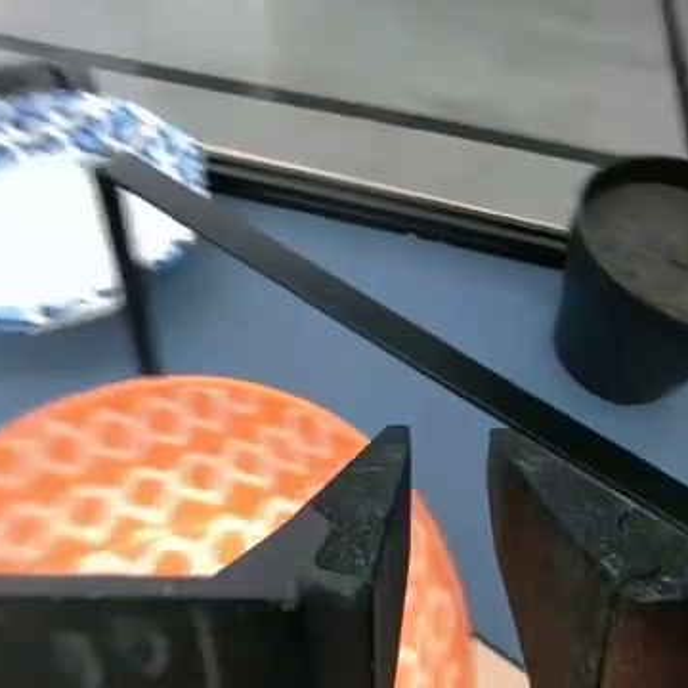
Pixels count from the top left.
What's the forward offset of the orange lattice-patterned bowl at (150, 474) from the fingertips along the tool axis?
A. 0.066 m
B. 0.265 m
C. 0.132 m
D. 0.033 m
D
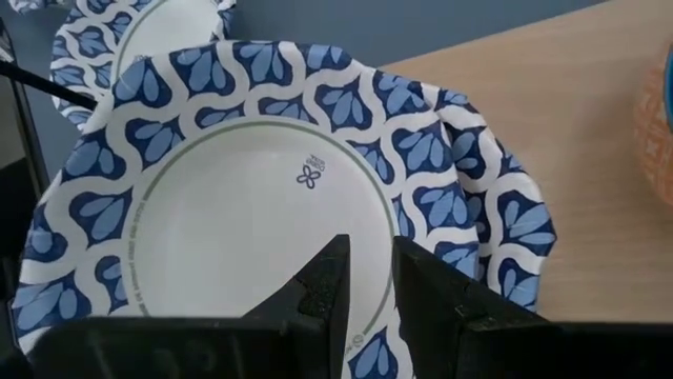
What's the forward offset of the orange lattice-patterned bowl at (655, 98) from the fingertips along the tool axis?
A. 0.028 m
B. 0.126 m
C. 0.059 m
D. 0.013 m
A
